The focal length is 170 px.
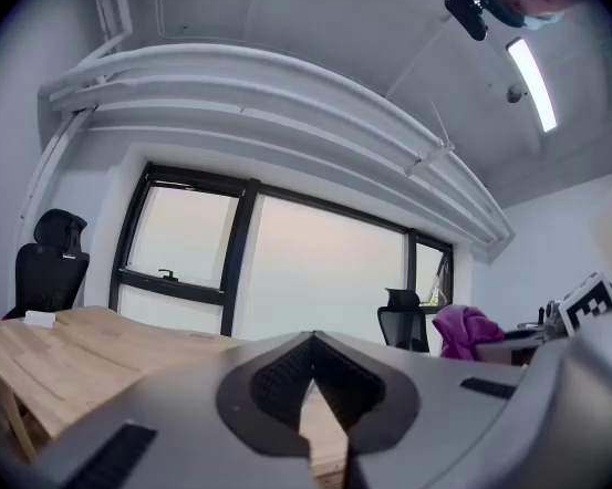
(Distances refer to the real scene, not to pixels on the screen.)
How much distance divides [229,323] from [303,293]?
575 millimetres

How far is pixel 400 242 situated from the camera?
1630mm

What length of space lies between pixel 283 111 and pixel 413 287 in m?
1.813

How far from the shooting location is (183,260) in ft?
3.344

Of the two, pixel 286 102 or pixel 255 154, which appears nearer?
pixel 286 102

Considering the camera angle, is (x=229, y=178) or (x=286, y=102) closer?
(x=286, y=102)

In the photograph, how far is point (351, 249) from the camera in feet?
4.724

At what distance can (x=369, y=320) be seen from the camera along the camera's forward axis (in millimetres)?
1371

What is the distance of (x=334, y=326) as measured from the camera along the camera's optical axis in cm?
127.1

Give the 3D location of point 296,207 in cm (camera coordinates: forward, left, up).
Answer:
(135.7, 8.2, 30.7)

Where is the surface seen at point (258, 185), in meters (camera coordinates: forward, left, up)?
(1.190, 0.355, 0.445)

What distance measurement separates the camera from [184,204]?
1067 mm

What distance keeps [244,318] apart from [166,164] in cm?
131.5

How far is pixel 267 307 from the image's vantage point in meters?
1.156

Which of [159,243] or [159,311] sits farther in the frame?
[159,243]

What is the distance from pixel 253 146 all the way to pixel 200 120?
0.413 m

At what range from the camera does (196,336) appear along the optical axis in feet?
2.084

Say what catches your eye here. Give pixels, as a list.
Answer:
- ceiling lamp (530,81)
